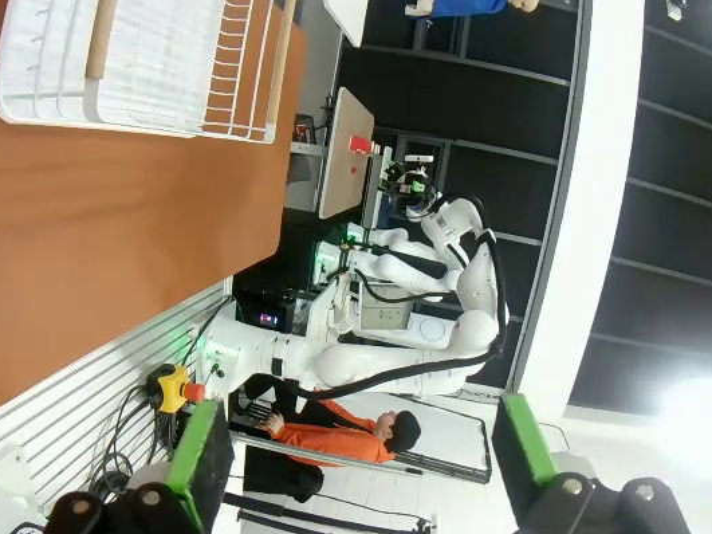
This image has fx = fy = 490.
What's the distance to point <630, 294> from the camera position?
13.8 feet.
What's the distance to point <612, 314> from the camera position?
14.0 feet.
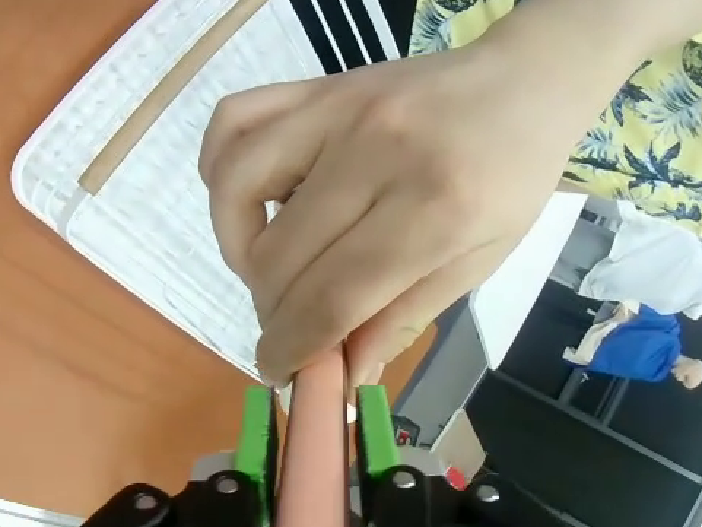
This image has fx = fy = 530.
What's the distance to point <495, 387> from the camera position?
16.0 feet.
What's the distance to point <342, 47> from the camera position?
2.0 feet.
